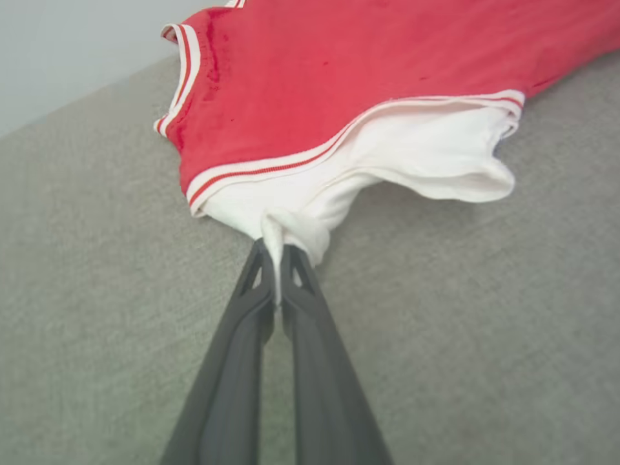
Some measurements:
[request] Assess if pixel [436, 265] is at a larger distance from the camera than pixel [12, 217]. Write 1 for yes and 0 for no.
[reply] 0
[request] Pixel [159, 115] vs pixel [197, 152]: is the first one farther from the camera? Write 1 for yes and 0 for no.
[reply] 1
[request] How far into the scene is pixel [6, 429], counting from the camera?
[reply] 5.0 inches
